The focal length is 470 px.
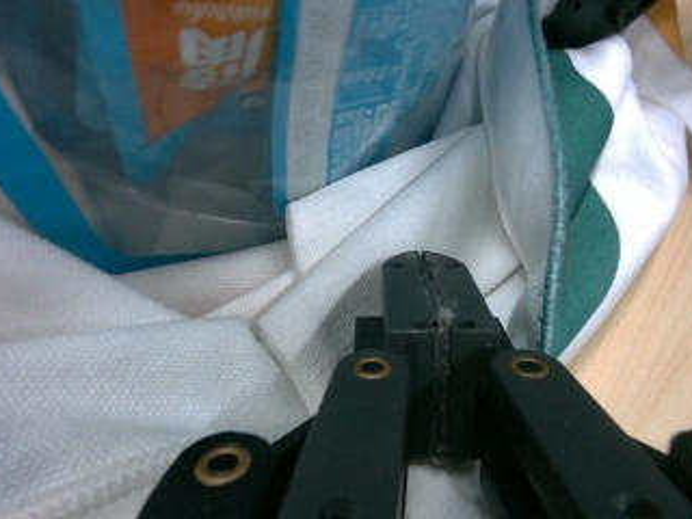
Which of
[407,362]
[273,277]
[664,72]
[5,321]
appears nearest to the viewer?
[407,362]

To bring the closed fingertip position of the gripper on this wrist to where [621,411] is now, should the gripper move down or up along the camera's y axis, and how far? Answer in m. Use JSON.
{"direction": "down", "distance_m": 0.033}

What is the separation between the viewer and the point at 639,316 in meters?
0.134

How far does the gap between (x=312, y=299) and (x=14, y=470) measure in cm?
5.3

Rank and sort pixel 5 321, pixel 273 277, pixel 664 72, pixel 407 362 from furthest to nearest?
pixel 664 72 > pixel 273 277 > pixel 5 321 > pixel 407 362

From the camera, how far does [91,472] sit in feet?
0.245

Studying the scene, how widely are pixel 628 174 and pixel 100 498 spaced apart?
152mm

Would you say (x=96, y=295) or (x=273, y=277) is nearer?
(x=96, y=295)

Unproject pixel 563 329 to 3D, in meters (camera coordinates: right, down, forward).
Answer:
(0.045, 0.015, 0.094)

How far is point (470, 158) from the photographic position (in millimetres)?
130

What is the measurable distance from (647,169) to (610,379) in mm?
67

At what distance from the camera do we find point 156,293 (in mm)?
114

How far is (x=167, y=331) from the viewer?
88 millimetres

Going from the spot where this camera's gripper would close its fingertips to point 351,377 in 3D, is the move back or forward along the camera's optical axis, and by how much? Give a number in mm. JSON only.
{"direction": "back", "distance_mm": 46}

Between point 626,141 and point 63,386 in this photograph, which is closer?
point 63,386

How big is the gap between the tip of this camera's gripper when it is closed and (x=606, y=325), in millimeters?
62

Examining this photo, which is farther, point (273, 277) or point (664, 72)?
point (664, 72)

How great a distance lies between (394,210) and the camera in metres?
0.107

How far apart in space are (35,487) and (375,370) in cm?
5.3

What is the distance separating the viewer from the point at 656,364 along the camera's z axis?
126 millimetres

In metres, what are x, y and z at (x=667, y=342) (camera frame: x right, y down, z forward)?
(0.095, 0.025, 0.130)

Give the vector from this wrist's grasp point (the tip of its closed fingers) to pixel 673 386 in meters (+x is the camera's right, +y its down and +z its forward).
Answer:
(0.073, 0.028, 0.011)

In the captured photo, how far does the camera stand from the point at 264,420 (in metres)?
0.086

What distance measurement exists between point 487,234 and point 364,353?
55 millimetres

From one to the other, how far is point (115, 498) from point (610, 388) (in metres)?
0.117

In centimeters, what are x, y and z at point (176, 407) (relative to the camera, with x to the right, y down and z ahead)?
(-2.9, 2.6, 8.3)

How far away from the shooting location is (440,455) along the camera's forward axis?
76 mm
